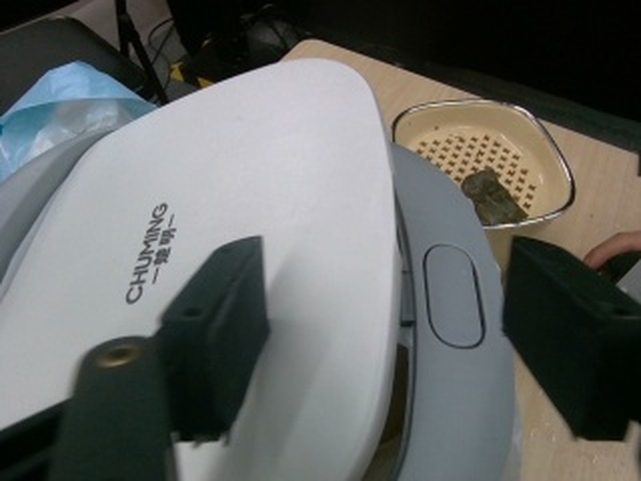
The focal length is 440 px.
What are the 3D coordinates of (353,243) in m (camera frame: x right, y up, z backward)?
(0.008, -0.001, -0.104)

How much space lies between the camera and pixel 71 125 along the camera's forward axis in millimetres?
210

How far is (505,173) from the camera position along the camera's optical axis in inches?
15.26

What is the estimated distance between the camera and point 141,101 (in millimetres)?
219

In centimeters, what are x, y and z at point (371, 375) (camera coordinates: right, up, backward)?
(1.0, -2.7, -8.6)

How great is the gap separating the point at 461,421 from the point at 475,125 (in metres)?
0.35

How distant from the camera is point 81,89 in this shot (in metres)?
0.21

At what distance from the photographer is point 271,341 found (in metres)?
0.09

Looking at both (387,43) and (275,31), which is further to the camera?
(275,31)

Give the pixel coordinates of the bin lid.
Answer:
(221, 231)

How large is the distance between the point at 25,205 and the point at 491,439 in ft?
0.61

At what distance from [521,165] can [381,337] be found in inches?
14.20

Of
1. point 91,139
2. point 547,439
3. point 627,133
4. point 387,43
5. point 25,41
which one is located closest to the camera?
point 91,139

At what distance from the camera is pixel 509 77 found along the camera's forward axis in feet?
5.11

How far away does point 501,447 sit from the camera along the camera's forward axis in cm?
13.2

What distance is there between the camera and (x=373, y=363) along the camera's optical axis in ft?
0.28

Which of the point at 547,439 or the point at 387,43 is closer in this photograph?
the point at 547,439

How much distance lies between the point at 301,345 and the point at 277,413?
0.01 metres
